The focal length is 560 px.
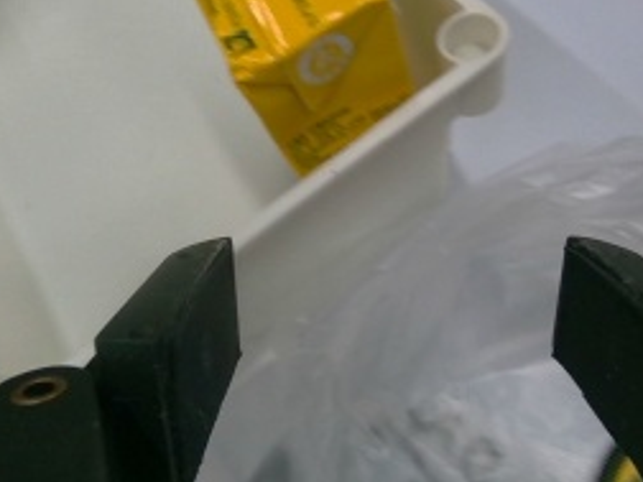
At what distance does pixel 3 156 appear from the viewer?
0.298 m

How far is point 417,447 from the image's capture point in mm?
186

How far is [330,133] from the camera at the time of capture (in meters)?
0.158

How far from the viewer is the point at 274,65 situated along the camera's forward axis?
130 millimetres

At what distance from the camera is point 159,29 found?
299 millimetres

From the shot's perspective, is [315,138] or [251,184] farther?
[251,184]

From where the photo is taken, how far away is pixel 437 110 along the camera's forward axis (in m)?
0.155

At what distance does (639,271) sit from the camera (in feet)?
0.270

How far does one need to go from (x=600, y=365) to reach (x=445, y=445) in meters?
0.111

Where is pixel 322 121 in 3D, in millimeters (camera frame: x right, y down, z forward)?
(1, -33, 154)

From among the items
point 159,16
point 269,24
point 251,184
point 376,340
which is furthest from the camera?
point 159,16

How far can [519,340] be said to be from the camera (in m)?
0.189

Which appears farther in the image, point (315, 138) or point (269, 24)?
point (315, 138)

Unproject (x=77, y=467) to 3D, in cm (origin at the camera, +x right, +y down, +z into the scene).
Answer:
(-2.5, 2.4, 5.8)

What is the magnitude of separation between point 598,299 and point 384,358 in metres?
0.107

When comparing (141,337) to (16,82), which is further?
(16,82)

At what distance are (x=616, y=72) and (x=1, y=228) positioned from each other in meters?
0.284

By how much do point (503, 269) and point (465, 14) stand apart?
85 millimetres

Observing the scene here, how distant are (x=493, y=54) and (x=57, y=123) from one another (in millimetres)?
235

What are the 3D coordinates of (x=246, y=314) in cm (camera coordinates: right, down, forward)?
(-2.4, 2.4, 18.2)

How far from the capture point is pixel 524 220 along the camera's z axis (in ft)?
0.573

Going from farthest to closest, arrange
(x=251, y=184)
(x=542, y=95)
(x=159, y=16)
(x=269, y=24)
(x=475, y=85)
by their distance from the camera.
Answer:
1. (x=159, y=16)
2. (x=251, y=184)
3. (x=542, y=95)
4. (x=475, y=85)
5. (x=269, y=24)

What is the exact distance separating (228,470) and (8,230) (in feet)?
0.584
